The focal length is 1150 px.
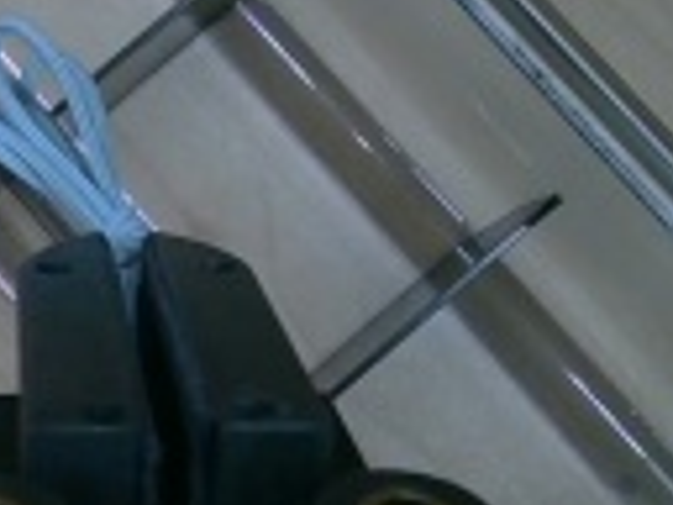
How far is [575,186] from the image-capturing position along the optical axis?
0.698 ft

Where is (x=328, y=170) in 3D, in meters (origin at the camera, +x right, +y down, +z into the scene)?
(-0.002, -0.014, 0.204)

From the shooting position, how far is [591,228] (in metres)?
0.213

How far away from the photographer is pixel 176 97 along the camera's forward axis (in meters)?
0.199

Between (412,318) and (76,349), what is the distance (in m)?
0.116

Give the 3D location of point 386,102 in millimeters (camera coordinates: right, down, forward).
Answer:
(8, -26, 207)

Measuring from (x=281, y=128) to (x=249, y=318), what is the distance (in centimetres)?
11.7

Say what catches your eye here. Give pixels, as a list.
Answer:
- thin white cable (34, 160)

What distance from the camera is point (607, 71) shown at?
217mm

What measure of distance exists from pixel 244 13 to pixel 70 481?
142 mm

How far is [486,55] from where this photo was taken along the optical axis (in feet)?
0.694

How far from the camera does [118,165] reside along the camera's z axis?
196 mm

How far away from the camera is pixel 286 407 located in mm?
76

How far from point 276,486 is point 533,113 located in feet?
0.482

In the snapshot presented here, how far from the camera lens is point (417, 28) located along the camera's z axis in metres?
0.209
